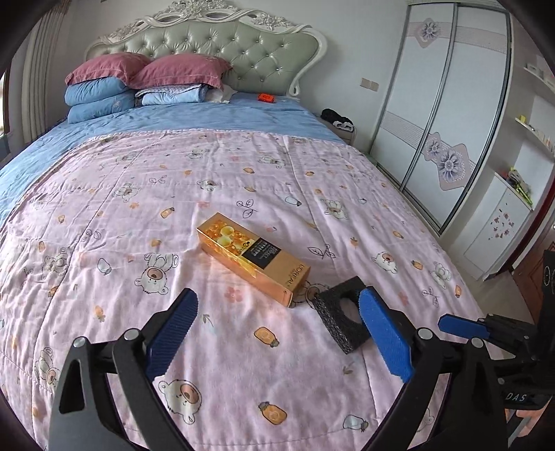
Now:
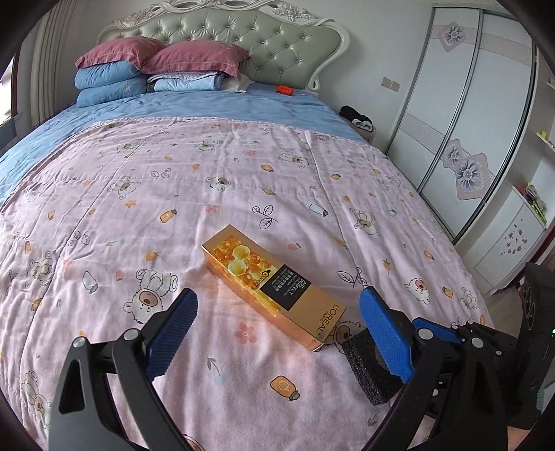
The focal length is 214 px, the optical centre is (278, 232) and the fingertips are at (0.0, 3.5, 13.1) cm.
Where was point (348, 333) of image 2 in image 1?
[318, 293]
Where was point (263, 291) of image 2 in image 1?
[244, 256]
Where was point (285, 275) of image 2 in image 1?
[261, 244]
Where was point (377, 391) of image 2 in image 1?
[346, 338]
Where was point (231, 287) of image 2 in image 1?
[221, 261]
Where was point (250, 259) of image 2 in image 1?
[234, 235]
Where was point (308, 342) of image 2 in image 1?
[282, 297]
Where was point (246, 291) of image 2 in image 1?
[232, 259]
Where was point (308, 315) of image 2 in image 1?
[279, 272]
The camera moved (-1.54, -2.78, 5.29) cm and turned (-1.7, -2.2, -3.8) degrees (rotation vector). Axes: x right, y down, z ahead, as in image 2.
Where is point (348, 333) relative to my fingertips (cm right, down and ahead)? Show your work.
Match in image 1: (318, 293)
Lens distortion: too large to triangulate
Depth by eye ≈ 17.0 cm
Right of the camera ≈ 6.3 cm
Down from the camera ≈ 9.1 cm
From the fingertips = (right, down, depth) - fingertips = (6.3, 9.1, 17.0) - (0.0, 3.5, 13.1) = (6.3, 5.6, 3.9) cm
Between the fingers? no
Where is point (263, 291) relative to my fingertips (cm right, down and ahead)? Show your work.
Match in image 1: (244, 256)
Lens distortion: small
With the camera's turn undone = (244, 256) rotated by (1.7, 2.2, 3.8) degrees = (251, 247)
Disparity in y = 247 - 291 = -44 px
Pixels from centre = 247 - 232 = 15 px
Depth = (focal length × move down - pixels from centre × move ahead) / disparity = (214 × (-2.78) - 15 × 5.29) / (-44) = (-594.92 - 79.35) / (-44) = -674.27 / (-44) = 15.3 cm
Right of the camera ≈ -1.1 cm
Down from the camera ≈ 4.4 cm
From the fingertips = (right, down, depth) - fingertips = (-1.1, 4.4, 15.3) - (0.0, 3.5, 13.1) = (-1.1, 0.9, 2.2) cm
Between the fingers? no
